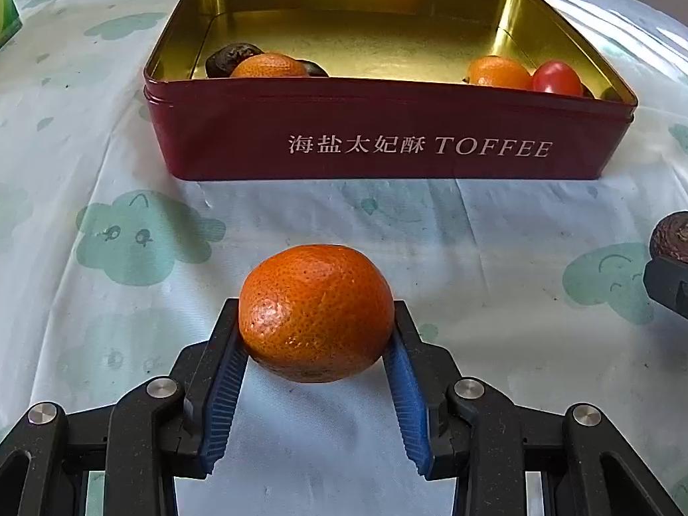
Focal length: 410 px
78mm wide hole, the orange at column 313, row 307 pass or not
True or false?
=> True
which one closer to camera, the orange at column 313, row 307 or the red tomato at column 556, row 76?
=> Going with the orange.
